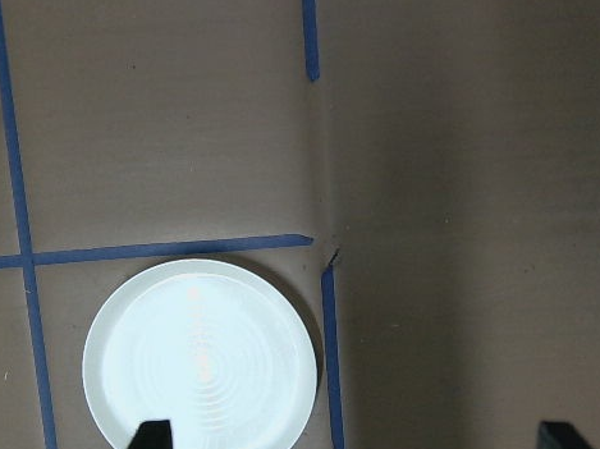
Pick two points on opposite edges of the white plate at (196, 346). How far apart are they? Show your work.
Physical size ≈ 18.1 cm
Edge pixels: (98, 316), (303, 425)
Size in pixels = √((303 − 98)² + (425 − 316)²) = 232 px
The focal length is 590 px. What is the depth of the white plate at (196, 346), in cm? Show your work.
Distance = focal length × physical size / size in pixels = 590 × 18.1 / 232 = 46.0 cm
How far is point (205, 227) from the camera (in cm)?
46.0
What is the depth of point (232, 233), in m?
0.460
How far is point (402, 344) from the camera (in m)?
0.463
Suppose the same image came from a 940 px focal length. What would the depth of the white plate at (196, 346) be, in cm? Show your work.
Distance = focal length × physical size / size in pixels = 940 × 18.1 / 232 = 73.3 cm
